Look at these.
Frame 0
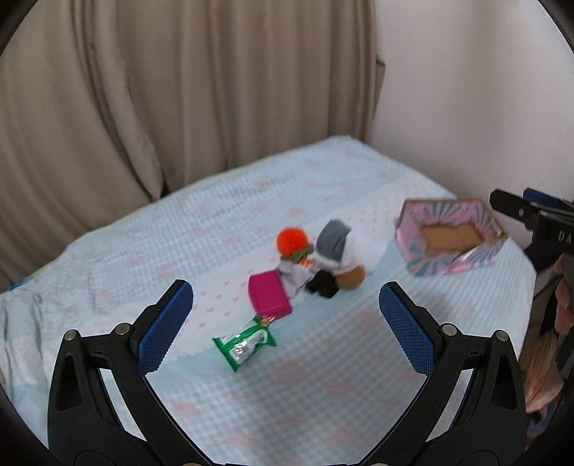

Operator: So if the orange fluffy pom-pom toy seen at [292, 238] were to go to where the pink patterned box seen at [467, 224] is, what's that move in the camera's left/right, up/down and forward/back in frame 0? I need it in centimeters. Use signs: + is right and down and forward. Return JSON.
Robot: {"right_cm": 55.0, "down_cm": -3.1, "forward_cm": 1.2}
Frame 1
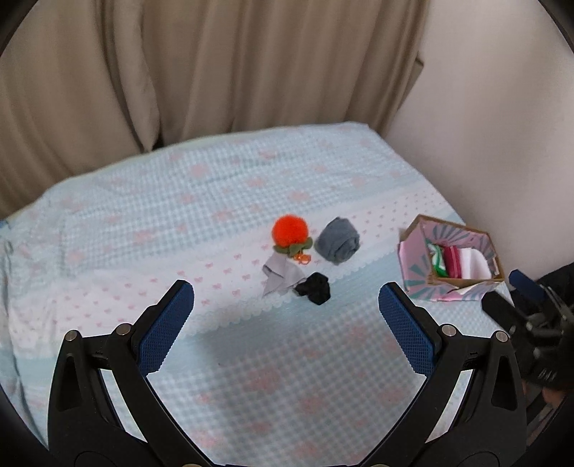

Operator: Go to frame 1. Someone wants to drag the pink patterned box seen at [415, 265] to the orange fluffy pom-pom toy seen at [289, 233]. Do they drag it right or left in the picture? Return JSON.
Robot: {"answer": "left"}
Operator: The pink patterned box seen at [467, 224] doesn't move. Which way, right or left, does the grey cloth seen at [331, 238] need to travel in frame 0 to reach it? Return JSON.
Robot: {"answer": "right"}
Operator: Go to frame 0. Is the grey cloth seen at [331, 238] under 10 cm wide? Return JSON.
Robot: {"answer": true}
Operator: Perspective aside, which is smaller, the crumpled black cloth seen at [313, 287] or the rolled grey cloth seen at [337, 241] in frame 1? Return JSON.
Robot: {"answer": "crumpled black cloth"}
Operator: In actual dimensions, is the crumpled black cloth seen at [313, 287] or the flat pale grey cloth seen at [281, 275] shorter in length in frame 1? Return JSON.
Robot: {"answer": "crumpled black cloth"}
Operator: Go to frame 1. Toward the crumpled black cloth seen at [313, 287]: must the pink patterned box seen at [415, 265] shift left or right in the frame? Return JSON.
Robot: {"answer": "left"}
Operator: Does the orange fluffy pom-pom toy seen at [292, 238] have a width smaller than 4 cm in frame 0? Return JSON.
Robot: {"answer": false}
